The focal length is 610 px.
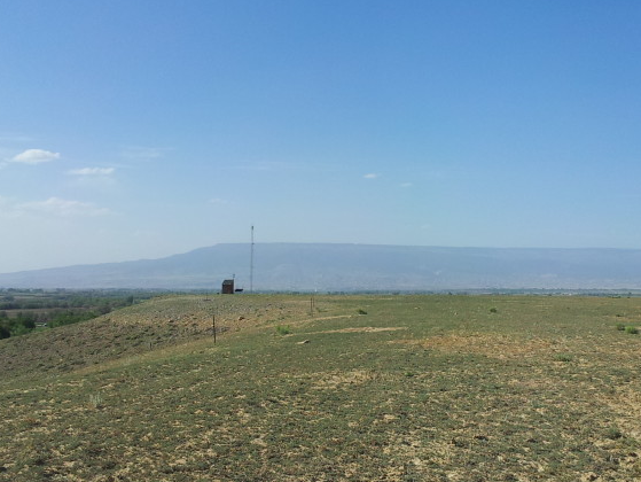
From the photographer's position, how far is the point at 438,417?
16342 millimetres

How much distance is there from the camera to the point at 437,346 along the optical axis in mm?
29109

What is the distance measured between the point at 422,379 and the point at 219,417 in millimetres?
7867

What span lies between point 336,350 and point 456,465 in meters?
15.8

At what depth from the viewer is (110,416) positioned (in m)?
17.4

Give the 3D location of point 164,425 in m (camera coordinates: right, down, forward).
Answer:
(-3.98, 4.79, 16.13)

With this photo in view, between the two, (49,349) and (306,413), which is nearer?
(306,413)

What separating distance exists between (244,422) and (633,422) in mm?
9965

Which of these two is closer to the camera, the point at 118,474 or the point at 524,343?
the point at 118,474

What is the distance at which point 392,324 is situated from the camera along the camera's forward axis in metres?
39.1

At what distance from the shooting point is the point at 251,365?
25.2 m

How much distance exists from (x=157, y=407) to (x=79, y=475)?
6013 millimetres

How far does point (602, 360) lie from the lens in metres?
23.7

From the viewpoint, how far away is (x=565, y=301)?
68.2m

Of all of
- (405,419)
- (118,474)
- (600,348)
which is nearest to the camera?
(118,474)

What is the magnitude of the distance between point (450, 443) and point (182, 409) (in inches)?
315

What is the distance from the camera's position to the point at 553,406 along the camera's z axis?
17.0 metres

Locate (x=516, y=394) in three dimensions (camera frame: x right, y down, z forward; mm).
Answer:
(6141, 4807, 18673)

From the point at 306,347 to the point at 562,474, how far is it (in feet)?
61.1

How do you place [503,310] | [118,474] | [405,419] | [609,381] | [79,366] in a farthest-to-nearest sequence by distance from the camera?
[503,310], [79,366], [609,381], [405,419], [118,474]

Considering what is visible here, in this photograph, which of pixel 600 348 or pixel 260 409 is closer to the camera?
pixel 260 409

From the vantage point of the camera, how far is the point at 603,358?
24.2 meters

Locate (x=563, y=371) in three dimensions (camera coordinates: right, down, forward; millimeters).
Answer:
(8989, 4841, 21948)
